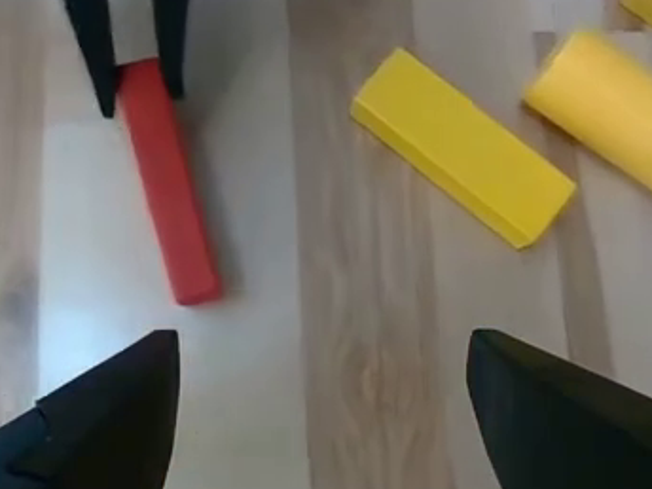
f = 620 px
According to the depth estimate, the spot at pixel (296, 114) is 21.8 centimetres from the camera.
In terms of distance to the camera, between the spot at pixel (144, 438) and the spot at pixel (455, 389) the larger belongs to the spot at pixel (455, 389).
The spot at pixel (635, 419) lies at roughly 7.6 centimetres from the camera.
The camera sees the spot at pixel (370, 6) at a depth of 22.9 centimetres.
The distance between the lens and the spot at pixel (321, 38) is 22.4 centimetres.
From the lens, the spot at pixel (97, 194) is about 20.3 centimetres away.
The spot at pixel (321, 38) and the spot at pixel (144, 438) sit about 17.2 centimetres from each other.
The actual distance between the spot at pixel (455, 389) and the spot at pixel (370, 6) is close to 13.9 centimetres.
